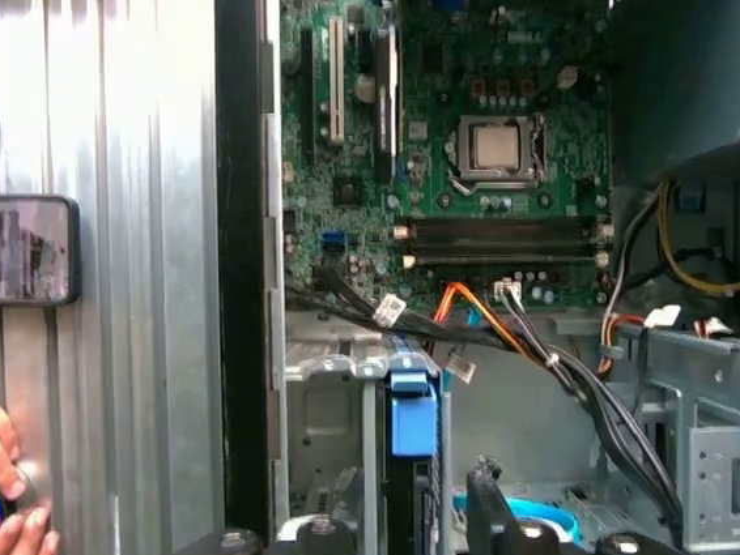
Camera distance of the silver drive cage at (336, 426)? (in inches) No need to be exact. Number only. 15
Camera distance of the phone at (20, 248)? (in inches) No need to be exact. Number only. 15
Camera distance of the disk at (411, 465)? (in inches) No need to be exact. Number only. 10
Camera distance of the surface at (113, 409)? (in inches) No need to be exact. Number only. 15
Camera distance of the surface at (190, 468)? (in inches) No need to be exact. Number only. 15
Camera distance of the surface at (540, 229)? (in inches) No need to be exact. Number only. 15
